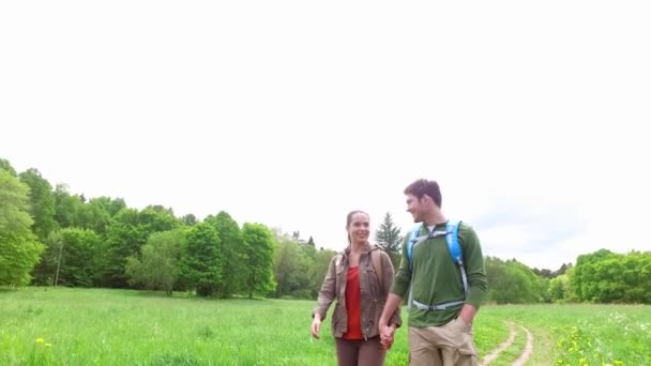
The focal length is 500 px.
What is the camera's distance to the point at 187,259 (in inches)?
2414

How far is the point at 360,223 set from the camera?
5.05 meters

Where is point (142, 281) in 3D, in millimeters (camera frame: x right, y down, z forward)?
(-24267, 13165, 66188)

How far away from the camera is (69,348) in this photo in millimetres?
7773

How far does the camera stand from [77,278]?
242ft

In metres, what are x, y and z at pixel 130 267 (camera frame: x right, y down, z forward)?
(-23.95, 10.30, 61.03)

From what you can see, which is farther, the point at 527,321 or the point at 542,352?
the point at 527,321

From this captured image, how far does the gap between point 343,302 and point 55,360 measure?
4.07 metres

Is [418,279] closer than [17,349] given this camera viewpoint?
Yes

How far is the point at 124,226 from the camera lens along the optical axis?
239 ft

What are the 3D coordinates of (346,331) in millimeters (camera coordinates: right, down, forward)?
(206, 1464, 4914)

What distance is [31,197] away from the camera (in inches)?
2569

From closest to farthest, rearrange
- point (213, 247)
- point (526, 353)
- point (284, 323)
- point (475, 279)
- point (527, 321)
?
point (475, 279), point (526, 353), point (284, 323), point (527, 321), point (213, 247)

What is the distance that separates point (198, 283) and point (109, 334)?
50.1m

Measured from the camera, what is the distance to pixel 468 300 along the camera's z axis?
402cm

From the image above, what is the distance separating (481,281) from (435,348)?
675mm

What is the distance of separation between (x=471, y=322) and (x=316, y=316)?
1.73m

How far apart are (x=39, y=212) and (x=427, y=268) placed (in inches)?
2911

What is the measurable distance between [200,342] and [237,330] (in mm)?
6360

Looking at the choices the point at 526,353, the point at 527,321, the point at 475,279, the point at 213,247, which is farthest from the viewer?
the point at 213,247

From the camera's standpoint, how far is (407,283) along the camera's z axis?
15.4ft

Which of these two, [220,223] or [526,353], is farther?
[220,223]

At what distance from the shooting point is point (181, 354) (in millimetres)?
7523
